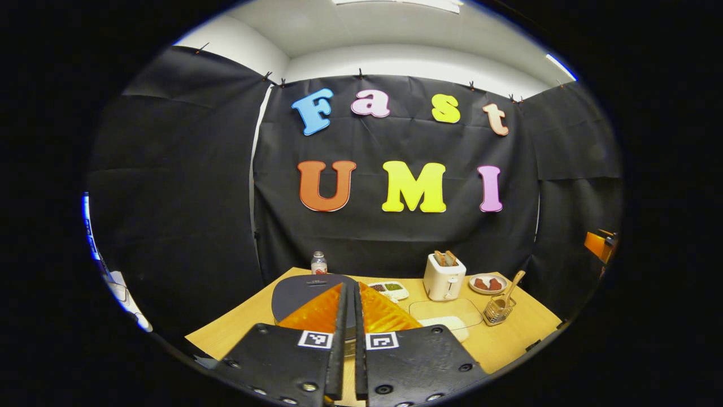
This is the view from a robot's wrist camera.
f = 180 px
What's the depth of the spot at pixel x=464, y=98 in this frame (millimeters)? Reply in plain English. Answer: The spot at pixel x=464, y=98 sits about 805 mm away.
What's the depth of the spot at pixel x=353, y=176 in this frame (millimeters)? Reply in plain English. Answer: The spot at pixel x=353, y=176 sits about 862 mm away.
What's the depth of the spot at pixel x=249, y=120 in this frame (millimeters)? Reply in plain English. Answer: The spot at pixel x=249, y=120 sits about 777 mm away.
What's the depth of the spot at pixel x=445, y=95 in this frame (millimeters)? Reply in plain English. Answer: The spot at pixel x=445, y=95 sits about 821 mm away.
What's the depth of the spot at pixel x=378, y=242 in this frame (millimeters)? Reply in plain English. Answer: The spot at pixel x=378, y=242 sits about 833 mm away.
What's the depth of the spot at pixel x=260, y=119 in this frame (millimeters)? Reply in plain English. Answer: The spot at pixel x=260, y=119 sits about 867 mm away.
